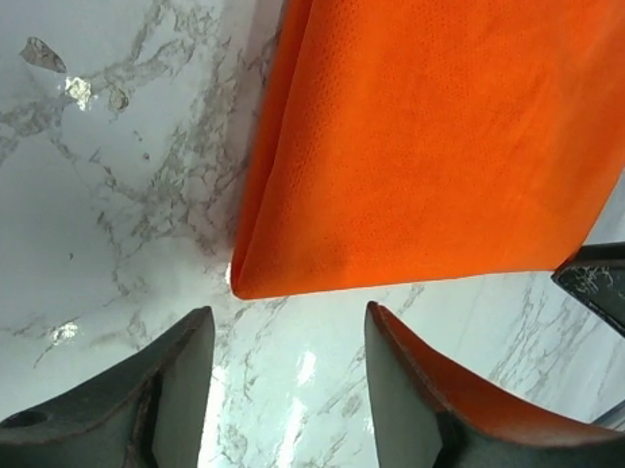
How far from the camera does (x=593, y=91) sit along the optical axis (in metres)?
0.229

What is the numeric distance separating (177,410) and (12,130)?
0.070 m

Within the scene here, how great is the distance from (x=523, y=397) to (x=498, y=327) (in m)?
0.118

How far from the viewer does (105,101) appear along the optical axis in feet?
0.403

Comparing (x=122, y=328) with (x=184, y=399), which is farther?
(x=122, y=328)

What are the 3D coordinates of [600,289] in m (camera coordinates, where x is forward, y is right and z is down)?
(0.281, 0.151, 0.029)

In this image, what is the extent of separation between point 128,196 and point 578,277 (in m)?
0.241

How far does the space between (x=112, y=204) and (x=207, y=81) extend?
0.040 m

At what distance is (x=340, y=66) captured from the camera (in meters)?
0.140

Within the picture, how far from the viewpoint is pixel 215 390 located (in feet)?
0.601

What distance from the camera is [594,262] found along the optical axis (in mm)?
282

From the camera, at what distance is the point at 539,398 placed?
0.429 meters

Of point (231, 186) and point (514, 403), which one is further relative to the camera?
point (231, 186)

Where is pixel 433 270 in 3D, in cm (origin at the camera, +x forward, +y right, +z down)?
(20.9, 4.8, 1.4)

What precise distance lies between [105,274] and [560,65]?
0.590 ft

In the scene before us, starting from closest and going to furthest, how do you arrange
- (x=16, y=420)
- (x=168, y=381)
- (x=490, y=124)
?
(x=16, y=420), (x=168, y=381), (x=490, y=124)

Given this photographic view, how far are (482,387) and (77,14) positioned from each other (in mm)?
110

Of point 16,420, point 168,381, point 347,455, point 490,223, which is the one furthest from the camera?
point 347,455

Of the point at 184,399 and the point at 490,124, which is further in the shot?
the point at 490,124

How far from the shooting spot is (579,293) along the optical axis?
28.6cm

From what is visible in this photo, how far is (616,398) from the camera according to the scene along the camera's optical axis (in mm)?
630

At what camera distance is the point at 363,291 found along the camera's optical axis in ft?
0.711

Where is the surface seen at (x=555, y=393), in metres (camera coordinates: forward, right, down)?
(0.455, 0.209, 0.137)
